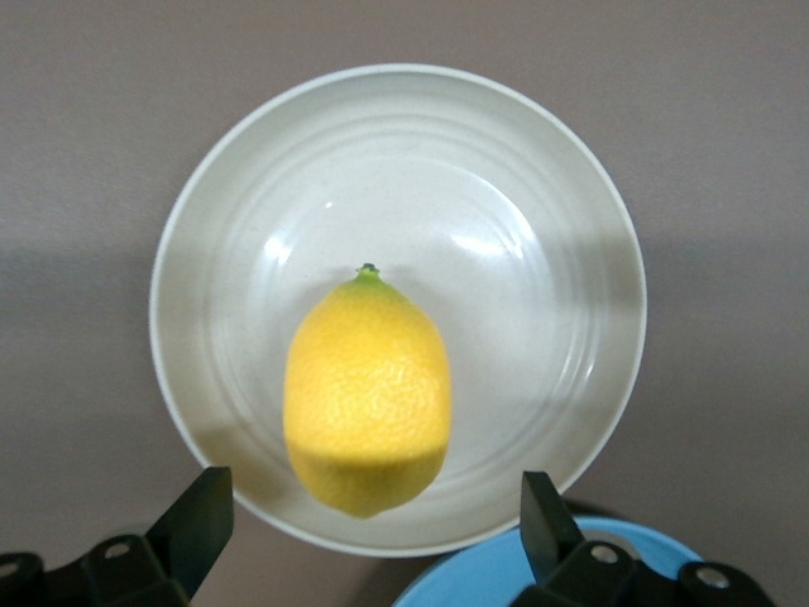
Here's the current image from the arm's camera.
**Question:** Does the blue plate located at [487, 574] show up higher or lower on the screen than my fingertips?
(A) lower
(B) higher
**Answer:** (A) lower

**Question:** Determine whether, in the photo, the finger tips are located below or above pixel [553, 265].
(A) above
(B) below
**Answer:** (B) below

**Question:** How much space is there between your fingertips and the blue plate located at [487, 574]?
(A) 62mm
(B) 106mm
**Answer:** (B) 106mm

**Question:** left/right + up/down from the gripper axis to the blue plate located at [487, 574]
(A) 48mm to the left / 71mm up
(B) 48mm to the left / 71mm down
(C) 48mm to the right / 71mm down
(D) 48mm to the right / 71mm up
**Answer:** (C) 48mm to the right / 71mm down

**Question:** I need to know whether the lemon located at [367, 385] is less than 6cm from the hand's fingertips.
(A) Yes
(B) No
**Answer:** (A) Yes

